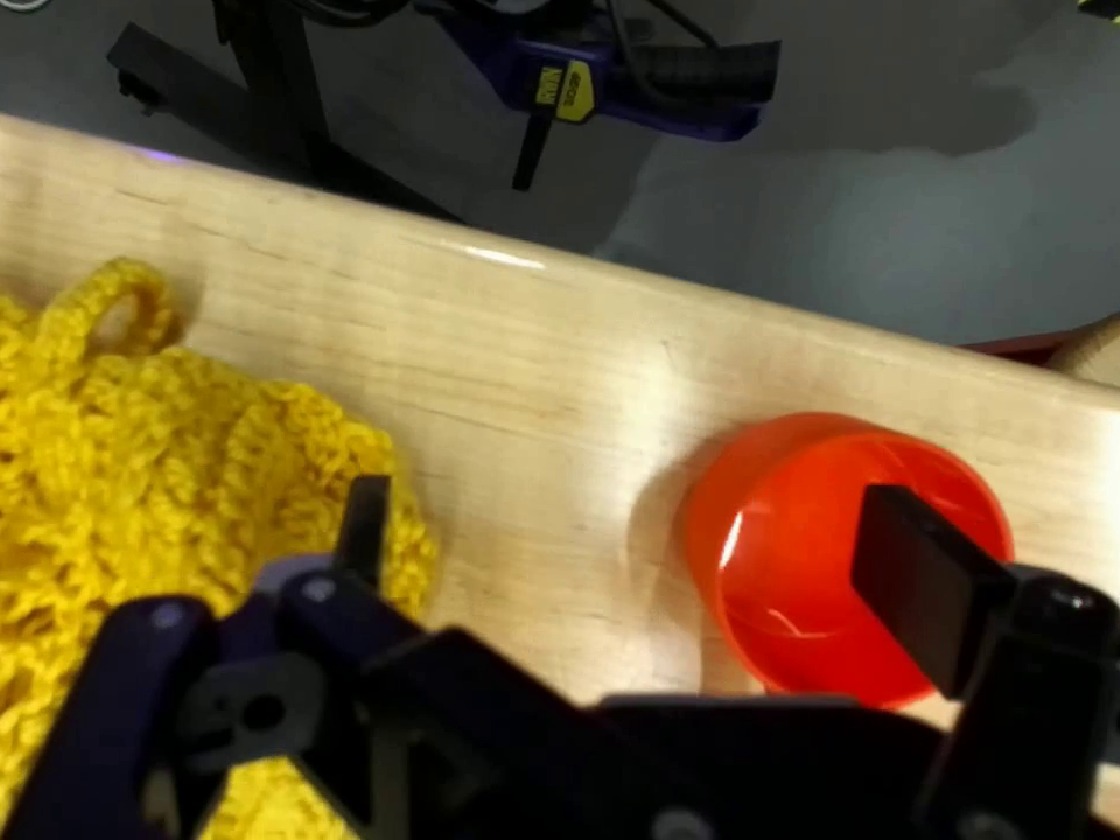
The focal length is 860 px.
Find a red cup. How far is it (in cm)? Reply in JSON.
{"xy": [765, 581], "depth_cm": 21.1}
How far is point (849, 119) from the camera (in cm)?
135.9
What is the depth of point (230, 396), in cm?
18.8
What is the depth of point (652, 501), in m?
0.22
